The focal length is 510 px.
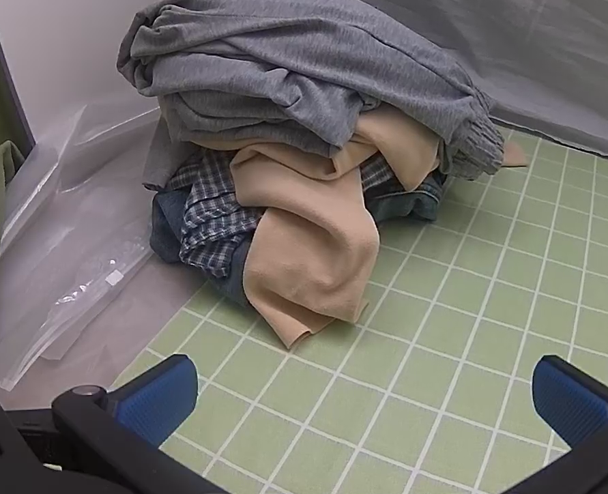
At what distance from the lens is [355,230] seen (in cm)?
35.0

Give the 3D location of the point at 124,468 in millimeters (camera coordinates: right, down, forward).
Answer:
(-28, 34, 70)

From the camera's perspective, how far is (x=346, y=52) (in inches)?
14.64

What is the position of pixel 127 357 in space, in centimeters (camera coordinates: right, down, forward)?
(-13.5, 8.3, 36.7)

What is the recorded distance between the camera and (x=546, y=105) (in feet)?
1.913

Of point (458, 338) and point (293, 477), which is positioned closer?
point (293, 477)

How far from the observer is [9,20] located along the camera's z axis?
1.442 ft

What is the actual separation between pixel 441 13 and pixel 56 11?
0.476 m

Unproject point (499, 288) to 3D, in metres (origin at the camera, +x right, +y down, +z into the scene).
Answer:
(0.159, 0.034, 0.396)

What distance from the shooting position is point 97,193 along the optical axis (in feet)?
1.754

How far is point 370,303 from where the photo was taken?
395 millimetres

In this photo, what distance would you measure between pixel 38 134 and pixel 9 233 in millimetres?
129

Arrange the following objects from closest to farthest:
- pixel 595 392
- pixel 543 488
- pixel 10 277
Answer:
pixel 543 488 → pixel 595 392 → pixel 10 277

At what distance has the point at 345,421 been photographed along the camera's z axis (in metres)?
0.316

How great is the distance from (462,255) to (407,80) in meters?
0.158

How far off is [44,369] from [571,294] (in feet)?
1.420

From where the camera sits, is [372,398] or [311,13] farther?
[311,13]

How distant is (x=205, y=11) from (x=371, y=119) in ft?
0.569

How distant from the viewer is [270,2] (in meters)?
0.394

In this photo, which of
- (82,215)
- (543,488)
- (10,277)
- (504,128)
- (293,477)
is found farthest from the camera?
(504,128)

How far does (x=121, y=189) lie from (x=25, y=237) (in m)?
0.119

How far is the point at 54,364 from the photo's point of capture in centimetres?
36.3
